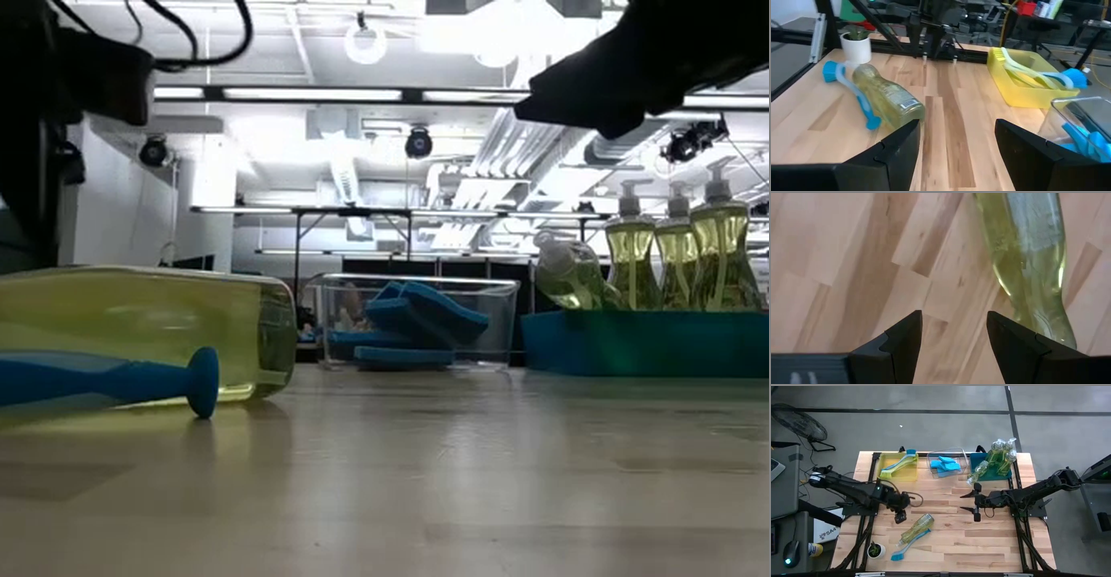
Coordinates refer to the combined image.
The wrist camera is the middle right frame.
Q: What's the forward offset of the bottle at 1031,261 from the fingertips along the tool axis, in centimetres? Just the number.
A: 6.3
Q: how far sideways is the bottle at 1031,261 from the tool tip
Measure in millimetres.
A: 73 to the right
